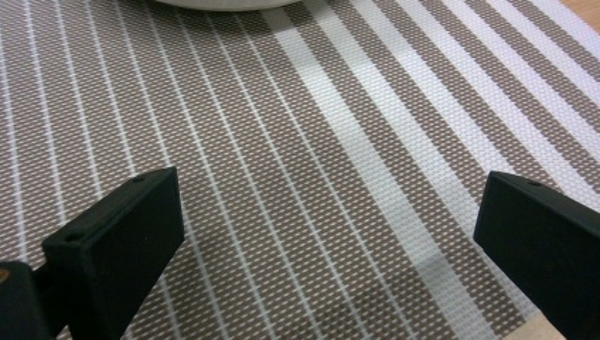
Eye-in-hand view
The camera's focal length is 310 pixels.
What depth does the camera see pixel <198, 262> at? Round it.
4 in
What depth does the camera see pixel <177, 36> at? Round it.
6 in
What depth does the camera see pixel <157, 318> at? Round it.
4 in
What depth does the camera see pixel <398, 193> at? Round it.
4 in
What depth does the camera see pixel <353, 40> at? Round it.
6 in
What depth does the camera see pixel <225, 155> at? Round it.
5 in
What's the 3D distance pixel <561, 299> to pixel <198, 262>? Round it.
4 in
